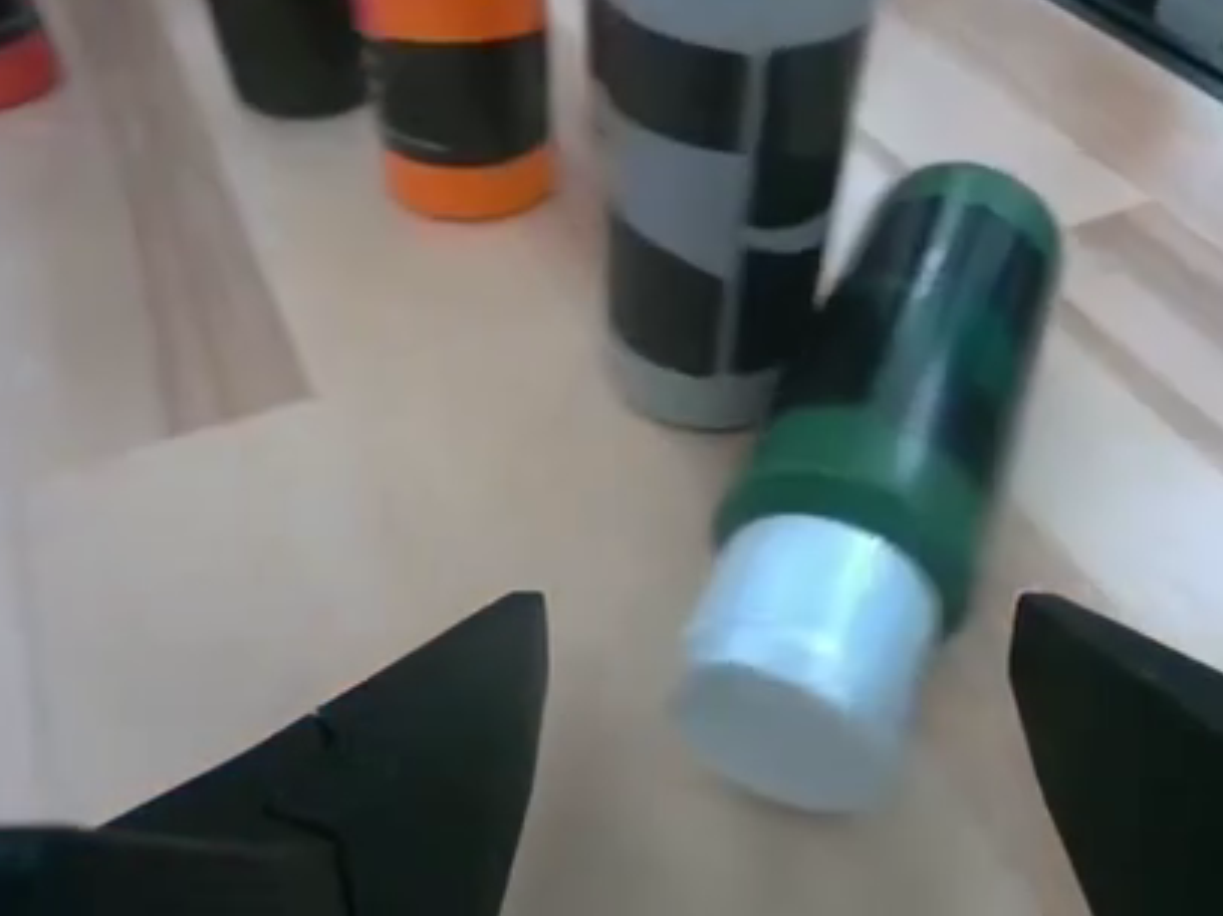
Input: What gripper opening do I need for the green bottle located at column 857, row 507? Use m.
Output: About 0.028 m, judging by the image.
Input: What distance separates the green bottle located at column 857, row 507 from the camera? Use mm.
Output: Roughly 108 mm from the viewpoint.
